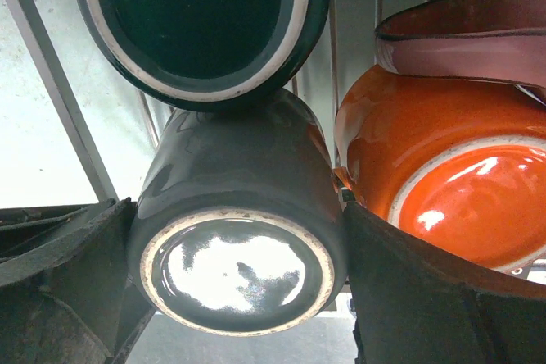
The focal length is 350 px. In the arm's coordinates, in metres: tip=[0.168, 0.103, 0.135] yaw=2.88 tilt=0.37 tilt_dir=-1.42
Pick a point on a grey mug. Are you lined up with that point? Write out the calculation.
Grey mug: pixel (241, 208)
Spot straight below the gripper: (239, 207)
Gap right in the picture ≈ 0.006 m
Gap up in the picture ≈ 0.028 m
Picture right, in the arm's axes = (cos(yaw), sin(yaw)) = (cos(2.88), sin(2.88)) = (-0.966, 0.259)
Picture up, in the arm's axes = (-sin(yaw), cos(yaw)) = (-0.259, -0.966)
Move = gap right · picture right + gap up · picture up = 0.006 · (-0.966, 0.259) + 0.028 · (-0.259, -0.966) = (-0.013, -0.025) m
Goal = tip + move = (0.168, 0.103) + (-0.013, -0.025) = (0.155, 0.078) m
Length of the move = √((-0.013)² + (-0.025)²) = 0.028 m
Lined up (within 0.02 m)? 0.028 ≥ 0.02, so no
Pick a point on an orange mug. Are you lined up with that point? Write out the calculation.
Orange mug: pixel (467, 159)
Spot straight below the gripper: (239, 207)
Gap right in the picture ≈ 0.081 m
Gap up in the picture ≈ 0.031 m
Picture right, in the arm's axes = (cos(yaw), sin(yaw)) = (cos(2.88), sin(2.88)) = (-0.966, 0.259)
Picture up, in the arm's axes = (-sin(yaw), cos(yaw)) = (-0.259, -0.966)
Move = gap right · picture right + gap up · picture up = 0.081 · (-0.966, 0.259) + 0.031 · (-0.259, -0.966) = (-0.086, -0.009) m
Goal = tip + move = (0.168, 0.103) + (-0.086, -0.009) = (0.082, 0.094) m
Length of the move = √((-0.086)² + (-0.009)²) = 0.086 m
Lined up (within 0.02 m)? 0.086 ≥ 0.02, so no
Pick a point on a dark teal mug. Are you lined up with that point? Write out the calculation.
Dark teal mug: pixel (196, 20)
Spot straight below the gripper: (239, 207)
Gap right in the picture ≈ -0.014 m
Gap up in the picture ≈ 0.074 m
Picture right, in the arm's axes = (cos(yaw), sin(yaw)) = (cos(2.88), sin(2.88)) = (-0.966, 0.259)
Picture up, in the arm's axes = (-sin(yaw), cos(yaw)) = (-0.259, -0.966)
Move = gap right · picture right + gap up · picture up = -0.014 · (-0.966, 0.259) + 0.074 · (-0.259, -0.966) = (-0.006, -0.075) m
Goal = tip + move = (0.168, 0.103) + (-0.006, -0.075) = (0.162, 0.028) m
Length of the move = √((-0.006)² + (-0.075)²) = 0.075 m
Lined up (within 0.02 m)? 0.075 ≥ 0.02, so no
